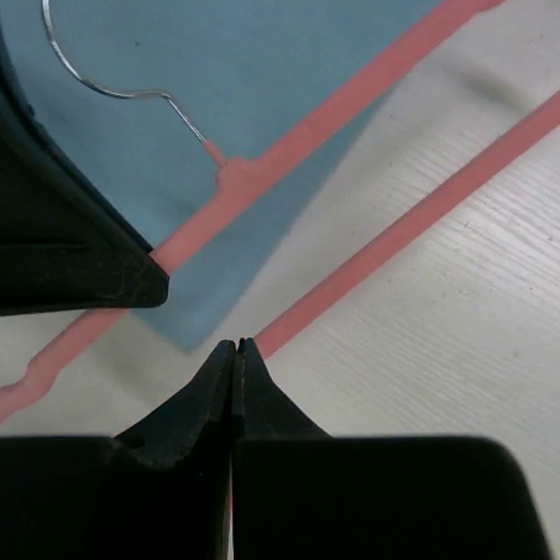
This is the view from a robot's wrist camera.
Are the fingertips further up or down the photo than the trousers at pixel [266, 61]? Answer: down
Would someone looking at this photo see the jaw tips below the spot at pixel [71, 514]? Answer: no
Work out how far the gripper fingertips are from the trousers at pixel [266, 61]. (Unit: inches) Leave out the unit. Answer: 8.1
